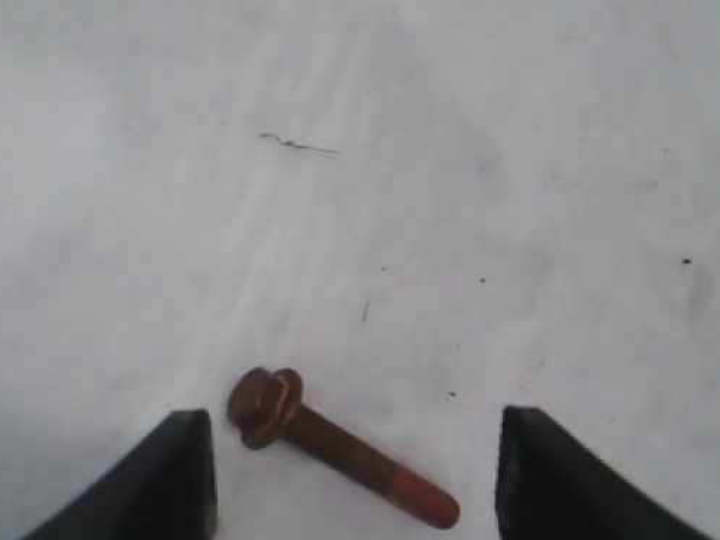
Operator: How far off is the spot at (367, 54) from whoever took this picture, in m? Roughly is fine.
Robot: 0.19 m.
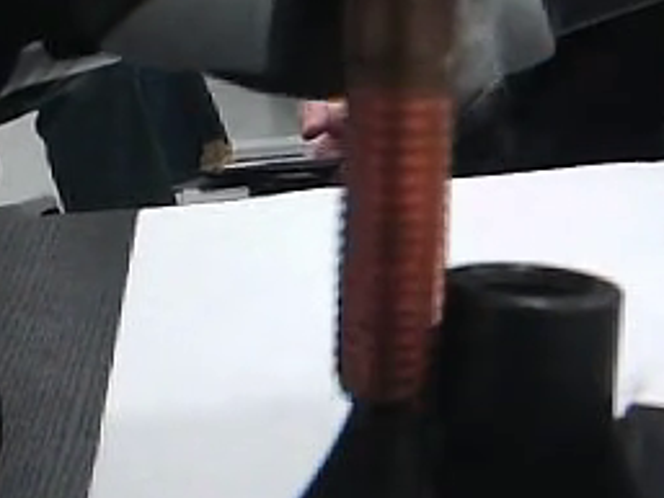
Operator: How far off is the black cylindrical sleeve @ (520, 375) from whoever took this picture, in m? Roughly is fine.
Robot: 0.11 m.
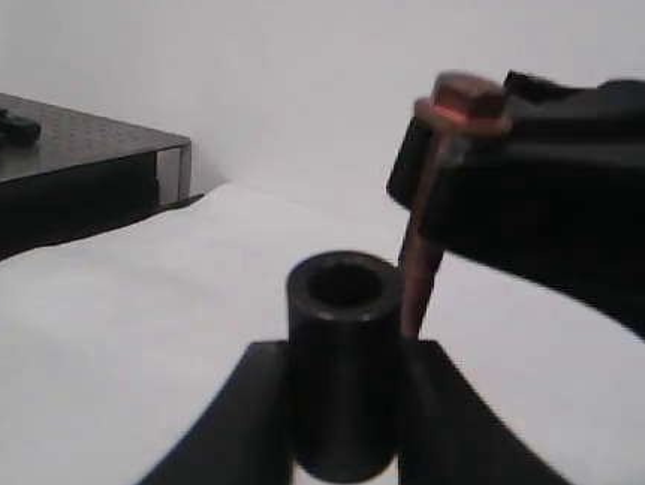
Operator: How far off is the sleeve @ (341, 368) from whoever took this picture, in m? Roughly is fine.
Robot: 0.11 m.
